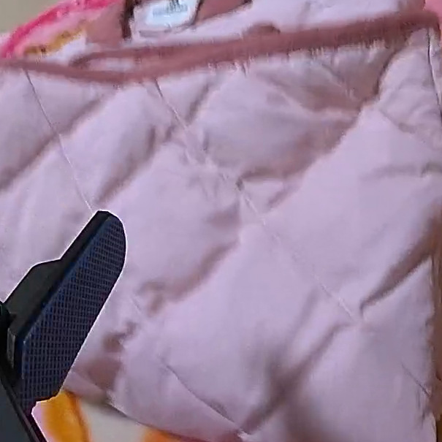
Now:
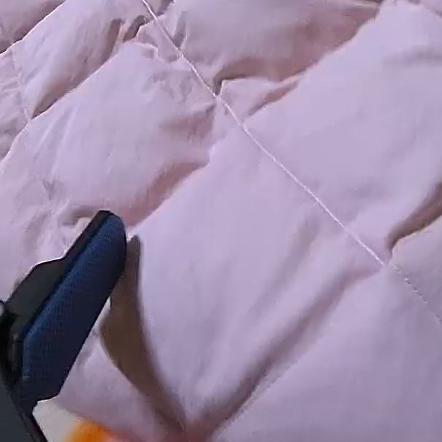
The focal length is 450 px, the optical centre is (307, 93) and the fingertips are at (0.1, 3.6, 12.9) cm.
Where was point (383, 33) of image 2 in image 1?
[358, 147]
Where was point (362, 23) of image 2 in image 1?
[345, 131]
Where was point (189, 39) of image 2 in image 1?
[215, 149]
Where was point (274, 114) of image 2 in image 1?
[283, 210]
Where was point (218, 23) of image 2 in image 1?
[236, 137]
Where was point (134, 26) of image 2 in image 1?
[168, 132]
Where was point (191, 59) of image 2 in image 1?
[217, 164]
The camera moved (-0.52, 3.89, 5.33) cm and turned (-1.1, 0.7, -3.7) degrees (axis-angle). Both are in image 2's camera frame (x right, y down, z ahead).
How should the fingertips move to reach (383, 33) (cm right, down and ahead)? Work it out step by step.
In image 1: (358, 147)
Lens distortion: small
Without the rotation = (358, 147) rotated by (1.1, -0.7, 3.7) degrees = (349, 141)
Parallax in y = 141 − 33 = 108 px
Pixels from centre = 141 − 93 = 48 px
Depth = (focal length × move down − pixels from centre × move ahead) / parallax = (450 × 3.89 − 48 × 5.33) / 108 = (1750.5 − 255.84) / 108 = 1494.66 / 108 = 13.8 cm
Right of the camera = (x − centre x) × depth / focal length = (383 − 307) × 13.8 / 450 = 2.3 cm
Down from the camera = (y − centre y) × depth / focal length = (33 − 93) × 13.8 / 450 = -1.8 cm
From the fingertips = (right, down, depth) − fingertips = (2.3, -1.8, 13.8) − (0.1, 3.6, 12.9) = (2.2, -5.4, 0.9) cm
Would closing now pinch that exact spot? no
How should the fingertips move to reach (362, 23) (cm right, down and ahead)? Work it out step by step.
In image 1: (345, 131)
Lens distortion: small
Without the rotation = (345, 131) rotated by (1.1, -0.7, 3.7) degrees = (337, 124)
Parallax in y = 124 − 23 = 101 px
Pixels from centre = 124 − 93 = 31 px
Depth = (focal length × move down − pixels from centre × move ahead) / parallax = (450 × 3.89 − 31 × 5.33) / 101 = (1750.5 − 165.23) / 101 = 1585.27 / 101 = 15.7 cm
Right of the camera = (x − centre x) × depth / focal length = (362 − 307) × 15.7 / 450 = 1.9 cm
Down from the camera = (y − centre y) × depth / focal length = (23 − 93) × 15.7 / 450 = -2.4 cm
From the fingertips = (right, down, depth) − fingertips = (1.9, -2.4, 15.7) − (0.1, 3.6, 12.9) = (1.8, -6.0, 2.8) cm
Would closing now pinch that exact spot? no
